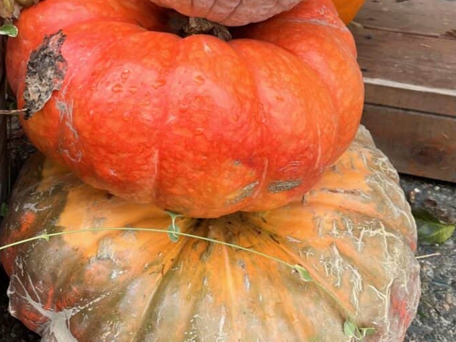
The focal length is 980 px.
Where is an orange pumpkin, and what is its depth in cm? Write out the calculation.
Location: (182, 94)
Opposite edges: (6, 61), (356, 127)
Size in pixels = sqrt((356 - 6)^2 + (127 - 61)^2) = 356 px
True size ≈ 38.1 cm
Distance = focal length * true size / size in pixels = 980 * 38.1 / 356 = 104.9 cm
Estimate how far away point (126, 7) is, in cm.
113.6
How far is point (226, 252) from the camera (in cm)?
111.4
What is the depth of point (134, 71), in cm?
102.2
